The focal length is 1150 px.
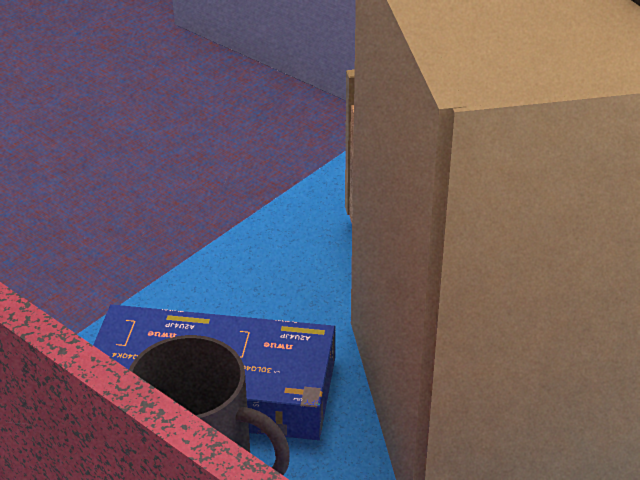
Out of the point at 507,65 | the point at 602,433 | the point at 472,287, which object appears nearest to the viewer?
the point at 507,65

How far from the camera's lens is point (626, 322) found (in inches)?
27.72

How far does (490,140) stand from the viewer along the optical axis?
599 mm

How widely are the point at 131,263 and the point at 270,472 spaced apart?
1505mm

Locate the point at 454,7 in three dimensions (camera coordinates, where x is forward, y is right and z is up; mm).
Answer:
(671, 79, 136)

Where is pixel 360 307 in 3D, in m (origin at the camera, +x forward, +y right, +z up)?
(0.904, 0.032, -0.053)

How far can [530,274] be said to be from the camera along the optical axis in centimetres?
66.4

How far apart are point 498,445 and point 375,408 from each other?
0.496 feet

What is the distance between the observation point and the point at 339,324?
0.962 m

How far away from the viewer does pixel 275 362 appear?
0.875m

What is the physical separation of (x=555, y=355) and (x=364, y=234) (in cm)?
19.2

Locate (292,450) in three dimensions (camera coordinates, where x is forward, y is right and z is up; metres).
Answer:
(0.856, -0.021, -0.157)

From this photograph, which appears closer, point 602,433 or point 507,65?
point 507,65

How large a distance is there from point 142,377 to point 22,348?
217mm

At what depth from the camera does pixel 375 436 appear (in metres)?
0.866

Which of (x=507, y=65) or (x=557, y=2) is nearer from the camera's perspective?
(x=507, y=65)

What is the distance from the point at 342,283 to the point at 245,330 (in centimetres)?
13.2

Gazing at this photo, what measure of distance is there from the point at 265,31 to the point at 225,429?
177.8 centimetres

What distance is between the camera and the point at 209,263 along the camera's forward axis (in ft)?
3.364

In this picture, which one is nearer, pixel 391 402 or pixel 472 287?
pixel 472 287

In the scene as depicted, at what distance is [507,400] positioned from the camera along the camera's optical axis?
0.730 meters

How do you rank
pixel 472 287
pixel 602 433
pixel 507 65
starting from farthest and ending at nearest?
pixel 602 433, pixel 472 287, pixel 507 65

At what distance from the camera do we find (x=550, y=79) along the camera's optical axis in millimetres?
608
